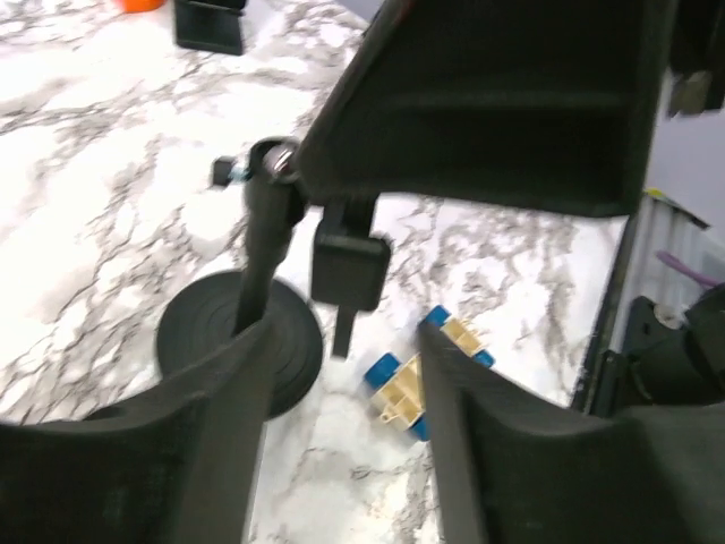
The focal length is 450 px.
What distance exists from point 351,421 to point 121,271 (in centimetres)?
19.3

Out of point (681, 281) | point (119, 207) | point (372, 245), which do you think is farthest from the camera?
point (681, 281)

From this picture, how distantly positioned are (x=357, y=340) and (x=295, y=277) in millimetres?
71

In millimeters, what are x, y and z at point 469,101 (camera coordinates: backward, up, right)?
(-88, 35, 21)

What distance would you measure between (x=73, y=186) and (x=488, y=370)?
0.353m

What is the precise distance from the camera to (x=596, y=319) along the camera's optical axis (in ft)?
1.444

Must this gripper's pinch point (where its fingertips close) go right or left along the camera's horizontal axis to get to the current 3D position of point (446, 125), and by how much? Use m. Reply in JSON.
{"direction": "right", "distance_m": 0.024}

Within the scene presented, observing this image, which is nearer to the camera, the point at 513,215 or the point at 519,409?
the point at 519,409

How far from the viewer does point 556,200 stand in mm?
91

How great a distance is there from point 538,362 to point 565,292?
0.315 feet

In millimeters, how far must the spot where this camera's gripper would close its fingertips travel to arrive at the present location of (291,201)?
60

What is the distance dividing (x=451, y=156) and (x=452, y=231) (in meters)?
0.344

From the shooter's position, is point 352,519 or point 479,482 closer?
point 479,482

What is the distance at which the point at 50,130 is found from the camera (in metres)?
0.353

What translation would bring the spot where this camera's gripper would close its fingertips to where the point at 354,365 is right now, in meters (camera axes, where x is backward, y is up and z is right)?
(-0.181, -0.047, -0.002)

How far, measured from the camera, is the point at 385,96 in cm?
9.6

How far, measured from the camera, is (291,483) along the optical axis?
0.904 ft

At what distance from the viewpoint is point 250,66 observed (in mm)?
474

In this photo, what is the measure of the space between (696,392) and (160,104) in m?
0.523

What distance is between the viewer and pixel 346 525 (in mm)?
273

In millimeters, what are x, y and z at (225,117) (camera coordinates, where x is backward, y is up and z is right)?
(-422, 153, -133)

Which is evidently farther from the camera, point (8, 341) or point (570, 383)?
point (570, 383)

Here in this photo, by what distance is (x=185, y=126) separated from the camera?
40.0cm

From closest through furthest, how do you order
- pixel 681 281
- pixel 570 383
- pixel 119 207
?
pixel 119 207 → pixel 570 383 → pixel 681 281

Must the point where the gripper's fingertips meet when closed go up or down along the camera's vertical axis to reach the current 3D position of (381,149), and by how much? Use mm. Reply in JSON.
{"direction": "up", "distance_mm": 49}

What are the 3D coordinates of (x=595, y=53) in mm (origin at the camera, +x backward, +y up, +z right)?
(-78, 40, 41)

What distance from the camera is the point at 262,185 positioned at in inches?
6.59
